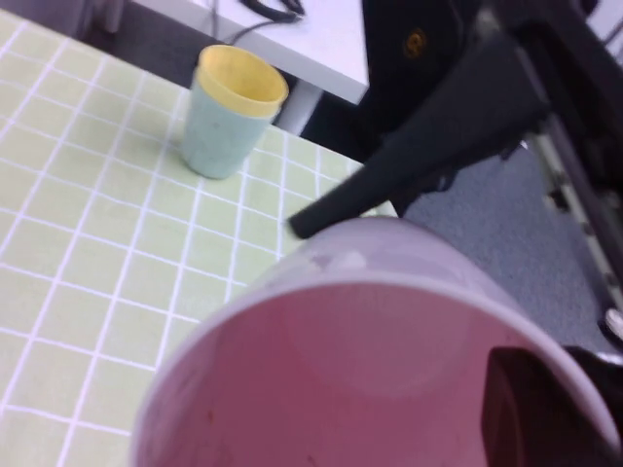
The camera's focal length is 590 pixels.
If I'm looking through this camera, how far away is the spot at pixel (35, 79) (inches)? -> roughly 20.4 in
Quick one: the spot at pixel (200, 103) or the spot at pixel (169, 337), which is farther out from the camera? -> the spot at pixel (200, 103)
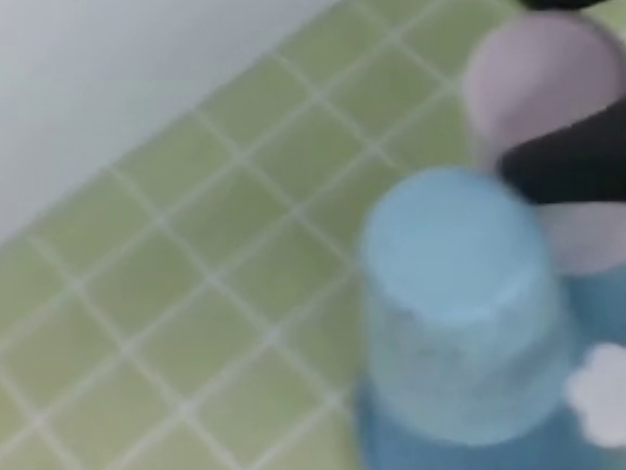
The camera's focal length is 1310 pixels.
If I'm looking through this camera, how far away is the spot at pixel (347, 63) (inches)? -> roughly 28.0 in
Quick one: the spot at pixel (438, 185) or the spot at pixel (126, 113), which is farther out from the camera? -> the spot at pixel (126, 113)
